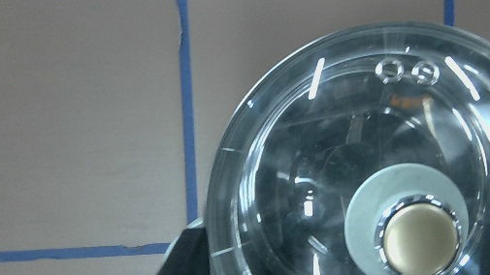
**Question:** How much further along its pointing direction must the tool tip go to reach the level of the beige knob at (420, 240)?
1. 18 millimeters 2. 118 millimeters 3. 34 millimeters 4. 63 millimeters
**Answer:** 4

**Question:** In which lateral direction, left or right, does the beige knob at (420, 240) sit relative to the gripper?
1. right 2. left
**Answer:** 1

